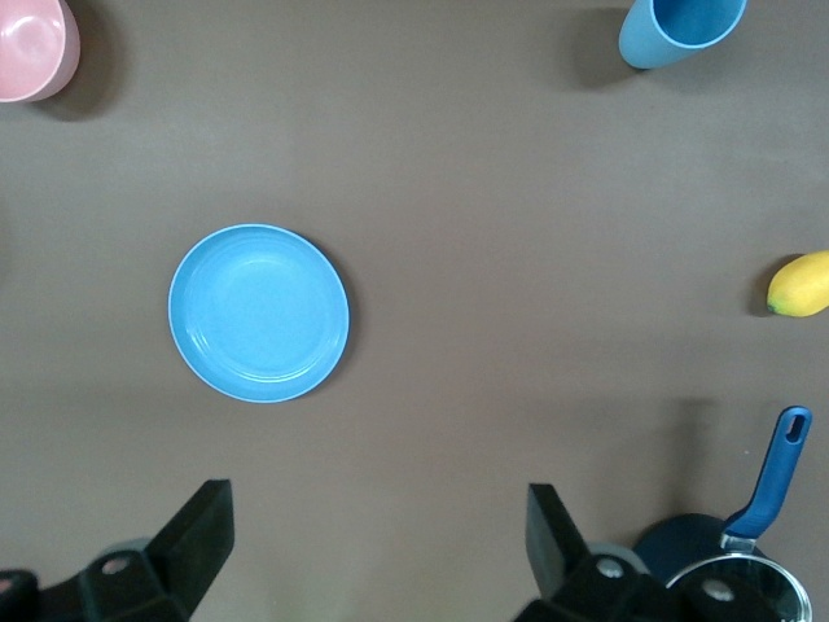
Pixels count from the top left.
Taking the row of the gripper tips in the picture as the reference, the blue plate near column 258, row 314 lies above it.
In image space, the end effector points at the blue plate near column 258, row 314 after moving up.
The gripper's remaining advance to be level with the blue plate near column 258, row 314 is 40.3 cm.
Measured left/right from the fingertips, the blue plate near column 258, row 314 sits 16.4 cm to the left.
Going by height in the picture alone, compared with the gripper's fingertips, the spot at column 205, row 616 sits lower.
